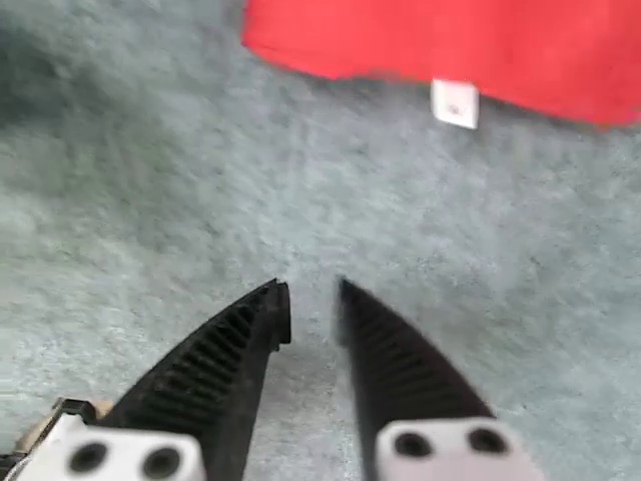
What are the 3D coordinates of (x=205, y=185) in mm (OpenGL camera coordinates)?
(-48, 21, -199)

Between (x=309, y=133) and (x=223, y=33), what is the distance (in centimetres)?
5.0

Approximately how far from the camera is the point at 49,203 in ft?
0.68

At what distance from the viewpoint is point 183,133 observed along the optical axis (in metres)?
0.19

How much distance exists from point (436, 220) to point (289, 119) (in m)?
0.08

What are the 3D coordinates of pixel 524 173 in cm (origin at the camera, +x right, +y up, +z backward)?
(8.9, 2.6, -19.5)

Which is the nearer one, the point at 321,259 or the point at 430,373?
the point at 430,373

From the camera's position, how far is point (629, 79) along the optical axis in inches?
6.15

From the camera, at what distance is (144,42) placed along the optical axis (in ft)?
0.57

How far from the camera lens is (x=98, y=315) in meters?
0.23

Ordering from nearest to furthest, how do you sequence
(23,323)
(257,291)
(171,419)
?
1. (171,419)
2. (257,291)
3. (23,323)

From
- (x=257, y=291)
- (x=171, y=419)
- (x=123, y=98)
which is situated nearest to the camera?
(x=171, y=419)

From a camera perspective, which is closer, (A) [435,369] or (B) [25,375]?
(A) [435,369]

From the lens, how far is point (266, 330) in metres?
0.12

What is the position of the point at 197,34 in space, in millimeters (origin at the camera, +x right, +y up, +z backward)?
(-44, 76, -173)

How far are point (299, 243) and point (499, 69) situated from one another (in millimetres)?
107

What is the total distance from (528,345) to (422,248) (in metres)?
0.08

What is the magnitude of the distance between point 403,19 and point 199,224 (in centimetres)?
12.1

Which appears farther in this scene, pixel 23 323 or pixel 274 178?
pixel 23 323

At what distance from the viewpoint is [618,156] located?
191 mm

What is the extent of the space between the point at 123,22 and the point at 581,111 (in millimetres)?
171

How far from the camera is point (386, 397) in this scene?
89 mm

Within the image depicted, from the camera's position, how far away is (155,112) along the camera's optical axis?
18.6 cm
